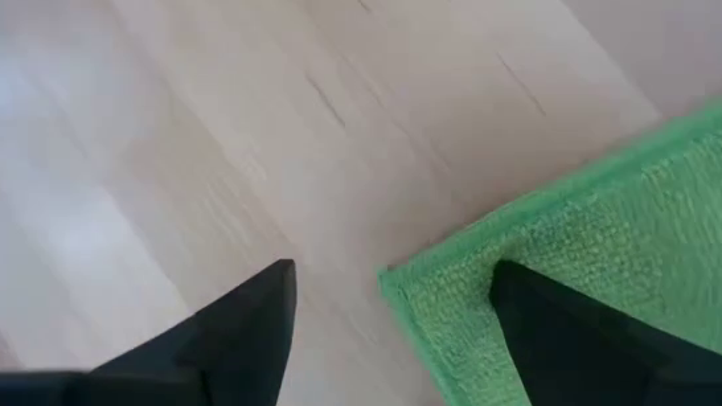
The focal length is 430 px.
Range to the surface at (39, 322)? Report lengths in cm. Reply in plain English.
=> In camera coordinates, the surface at (39, 322) has a depth of 16.2 centimeters.
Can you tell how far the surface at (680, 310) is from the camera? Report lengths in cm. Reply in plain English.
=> Along the camera's viewing axis, the surface at (680, 310) is 9.3 centimeters out.
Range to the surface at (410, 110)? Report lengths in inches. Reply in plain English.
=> The camera is separated from the surface at (410, 110) by 4.1 inches.
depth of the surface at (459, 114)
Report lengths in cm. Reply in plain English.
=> The distance between the lens and the surface at (459, 114) is 10.0 centimeters.
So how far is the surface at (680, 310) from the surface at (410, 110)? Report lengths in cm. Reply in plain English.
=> The distance separating the surface at (680, 310) and the surface at (410, 110) is roughly 7.5 centimeters.
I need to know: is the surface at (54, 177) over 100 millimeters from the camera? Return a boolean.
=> True
